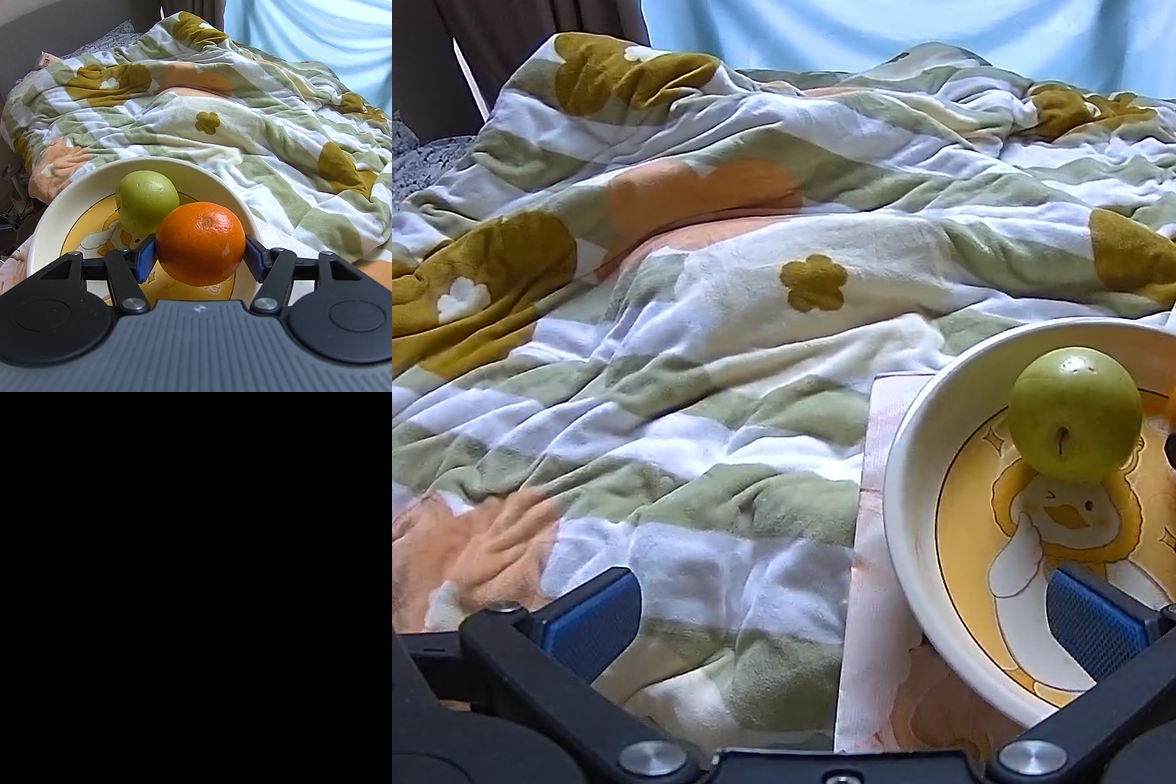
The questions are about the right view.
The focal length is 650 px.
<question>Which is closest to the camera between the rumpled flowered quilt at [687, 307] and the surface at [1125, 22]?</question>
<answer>The rumpled flowered quilt at [687, 307]</answer>
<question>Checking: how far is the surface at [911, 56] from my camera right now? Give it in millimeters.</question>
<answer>About 1047 millimeters</answer>
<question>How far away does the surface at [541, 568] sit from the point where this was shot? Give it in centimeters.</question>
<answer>About 46.8 centimeters</answer>
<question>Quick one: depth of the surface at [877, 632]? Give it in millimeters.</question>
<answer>About 205 millimeters</answer>
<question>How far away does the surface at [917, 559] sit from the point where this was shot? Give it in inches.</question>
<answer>About 7.7 inches</answer>
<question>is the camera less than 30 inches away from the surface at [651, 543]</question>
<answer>Yes</answer>
